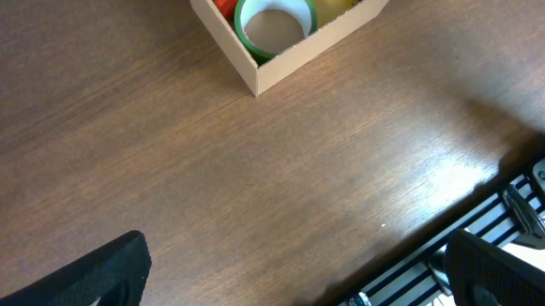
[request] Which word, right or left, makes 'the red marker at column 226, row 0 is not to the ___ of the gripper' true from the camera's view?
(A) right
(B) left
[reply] (A)
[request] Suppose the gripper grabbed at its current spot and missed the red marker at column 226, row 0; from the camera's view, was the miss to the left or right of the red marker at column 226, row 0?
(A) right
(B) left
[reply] (A)
